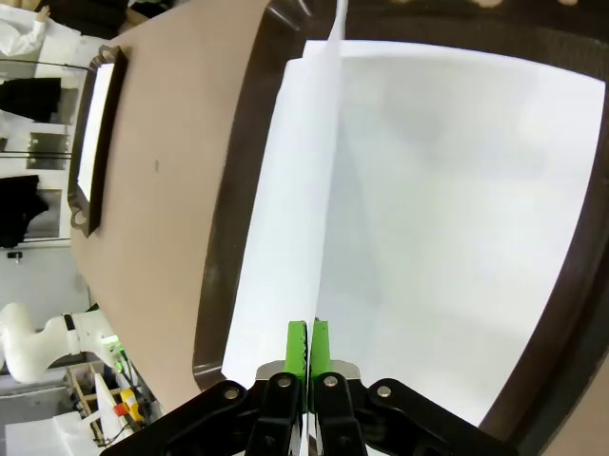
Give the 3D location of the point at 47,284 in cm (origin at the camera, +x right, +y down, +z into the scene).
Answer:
(-356.7, 62.9, 374.9)

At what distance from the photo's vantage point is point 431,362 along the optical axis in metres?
0.19

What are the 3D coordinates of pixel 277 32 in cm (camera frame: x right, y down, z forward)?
(-2.3, -16.7, 24.3)

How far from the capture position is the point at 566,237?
0.14 metres

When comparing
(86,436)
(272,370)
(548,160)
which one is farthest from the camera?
(86,436)

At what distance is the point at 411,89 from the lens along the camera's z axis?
0.19 m

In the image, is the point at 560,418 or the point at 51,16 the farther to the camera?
the point at 51,16

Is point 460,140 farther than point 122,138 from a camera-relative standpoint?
No

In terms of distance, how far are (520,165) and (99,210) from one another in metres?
0.69

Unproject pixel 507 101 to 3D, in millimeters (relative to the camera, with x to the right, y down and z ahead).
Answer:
(109, -74, 153)

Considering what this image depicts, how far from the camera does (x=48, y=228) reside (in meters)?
3.73

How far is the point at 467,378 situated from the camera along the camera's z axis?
172 mm

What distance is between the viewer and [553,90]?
0.14m

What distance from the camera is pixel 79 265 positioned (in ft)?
2.57

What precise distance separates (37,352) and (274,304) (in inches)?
31.67

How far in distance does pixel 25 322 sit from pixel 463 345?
39.92 inches

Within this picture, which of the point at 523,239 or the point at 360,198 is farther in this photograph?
the point at 360,198

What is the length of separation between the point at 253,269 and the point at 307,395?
0.18 m

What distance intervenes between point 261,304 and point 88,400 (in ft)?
11.10

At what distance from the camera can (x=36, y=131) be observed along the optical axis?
3042 millimetres

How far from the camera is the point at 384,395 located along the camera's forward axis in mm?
95

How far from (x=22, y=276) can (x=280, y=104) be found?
4.98 meters

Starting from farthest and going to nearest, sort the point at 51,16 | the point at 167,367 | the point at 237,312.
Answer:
the point at 51,16 > the point at 167,367 > the point at 237,312
